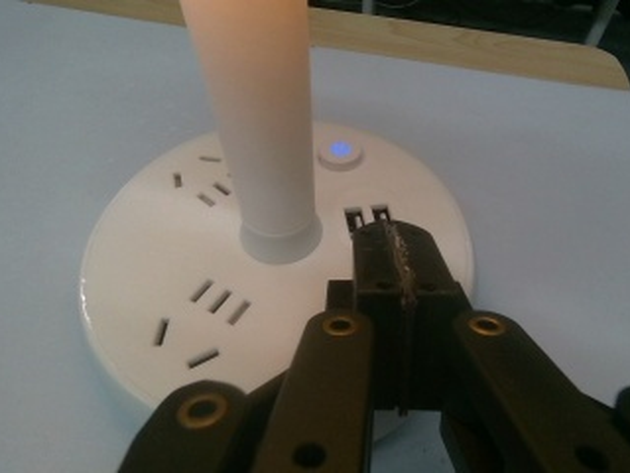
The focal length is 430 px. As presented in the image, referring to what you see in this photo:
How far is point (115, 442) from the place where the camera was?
0.12 metres

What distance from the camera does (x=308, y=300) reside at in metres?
0.12

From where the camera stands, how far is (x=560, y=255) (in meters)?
0.16

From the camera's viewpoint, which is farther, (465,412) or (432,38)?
(432,38)

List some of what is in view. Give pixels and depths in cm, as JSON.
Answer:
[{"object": "small button", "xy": [341, 152], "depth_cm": 15.2}]

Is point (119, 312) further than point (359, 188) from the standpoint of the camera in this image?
No

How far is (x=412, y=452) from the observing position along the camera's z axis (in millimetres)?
117

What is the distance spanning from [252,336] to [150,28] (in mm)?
249

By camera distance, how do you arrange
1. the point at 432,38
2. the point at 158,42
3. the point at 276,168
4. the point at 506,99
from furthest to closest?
the point at 432,38, the point at 158,42, the point at 506,99, the point at 276,168

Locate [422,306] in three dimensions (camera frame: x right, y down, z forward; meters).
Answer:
(0.020, 0.013, 0.077)

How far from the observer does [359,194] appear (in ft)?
0.47

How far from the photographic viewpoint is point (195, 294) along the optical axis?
118mm

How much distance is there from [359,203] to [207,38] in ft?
0.25

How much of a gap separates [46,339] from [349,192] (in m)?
0.11

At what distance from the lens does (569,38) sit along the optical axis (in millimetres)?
1469

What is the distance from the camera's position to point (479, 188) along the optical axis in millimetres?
184

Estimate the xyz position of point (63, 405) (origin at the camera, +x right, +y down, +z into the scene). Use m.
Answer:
(-0.074, 0.050, 0.131)

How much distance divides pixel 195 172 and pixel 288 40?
0.265ft
